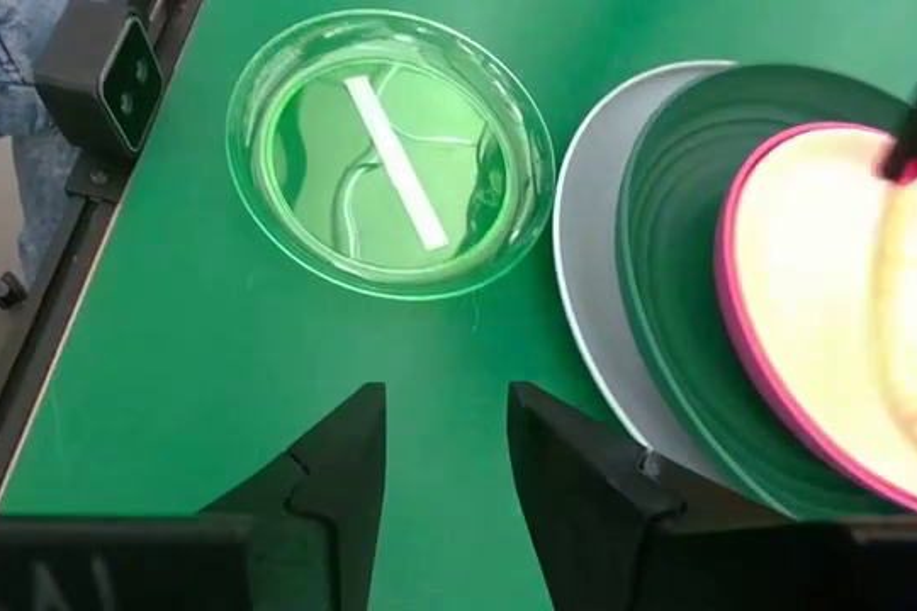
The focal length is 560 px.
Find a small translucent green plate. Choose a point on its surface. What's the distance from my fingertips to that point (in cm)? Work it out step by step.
Where the fingertips would meet: pixel (446, 401), depth ≈ 10.9 cm
Small translucent green plate: pixel (391, 155), depth ≈ 27.7 cm
Forward = object depth − fingertip depth = 27.7 − 10.9 = 16.8 cm
Right of the fingertips ≈ -1.1 cm
Down from the fingertips ≈ -9.5 cm
Total distance = √(forward² + right² + down²) = √(16.8² + (-1.1)² + (-9.5)²) = 19.3 cm
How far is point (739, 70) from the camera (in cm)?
28.9
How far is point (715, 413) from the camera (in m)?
0.237
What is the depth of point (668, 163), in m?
0.280
